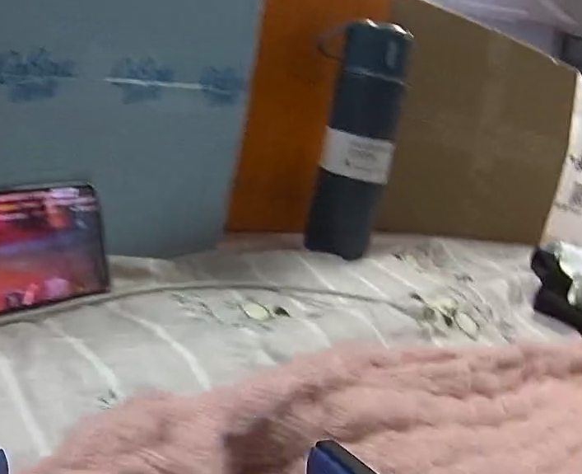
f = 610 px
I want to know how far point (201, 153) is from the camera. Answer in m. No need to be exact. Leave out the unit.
0.47
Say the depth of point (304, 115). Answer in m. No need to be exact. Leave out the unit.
0.58
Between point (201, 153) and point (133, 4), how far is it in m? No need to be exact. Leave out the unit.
0.13
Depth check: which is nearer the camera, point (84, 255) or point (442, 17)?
point (84, 255)
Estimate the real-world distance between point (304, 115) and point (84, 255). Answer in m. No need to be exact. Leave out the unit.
0.28
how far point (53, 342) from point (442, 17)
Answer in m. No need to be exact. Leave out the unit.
0.58
